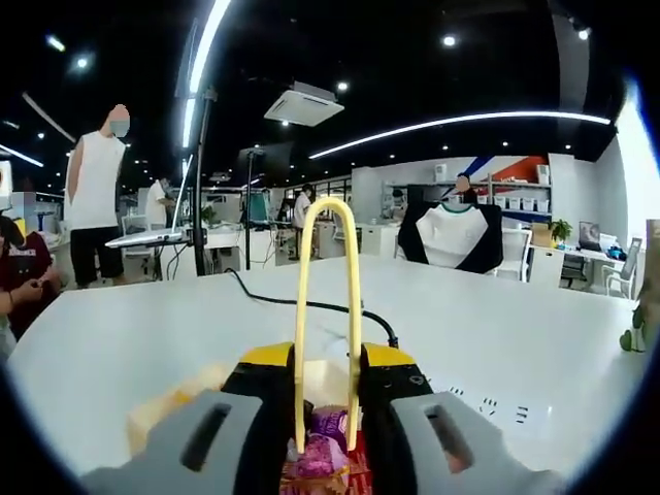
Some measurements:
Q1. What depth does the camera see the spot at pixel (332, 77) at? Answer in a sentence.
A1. The range from the camera to the spot at pixel (332, 77) is 93.5 in.

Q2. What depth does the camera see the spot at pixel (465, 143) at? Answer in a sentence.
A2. The range from the camera to the spot at pixel (465, 143) is 149.0 in.

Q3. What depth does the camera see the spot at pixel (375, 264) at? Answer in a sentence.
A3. The range from the camera to the spot at pixel (375, 264) is 30.5 in.

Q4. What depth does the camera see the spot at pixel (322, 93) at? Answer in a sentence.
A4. The range from the camera to the spot at pixel (322, 93) is 96.6 in.

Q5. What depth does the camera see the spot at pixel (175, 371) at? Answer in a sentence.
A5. The range from the camera to the spot at pixel (175, 371) is 6.7 in.

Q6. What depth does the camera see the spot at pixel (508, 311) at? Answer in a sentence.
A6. The range from the camera to the spot at pixel (508, 311) is 12.2 in.

